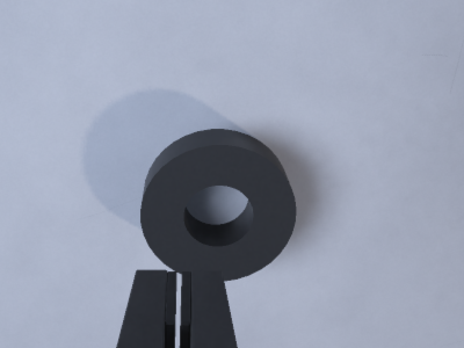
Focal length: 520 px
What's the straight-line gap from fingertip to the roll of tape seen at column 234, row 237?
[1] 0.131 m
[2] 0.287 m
1

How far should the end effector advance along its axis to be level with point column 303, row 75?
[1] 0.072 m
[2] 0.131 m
2

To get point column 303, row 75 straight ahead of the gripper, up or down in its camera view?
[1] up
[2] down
1

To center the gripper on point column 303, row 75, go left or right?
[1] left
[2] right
2

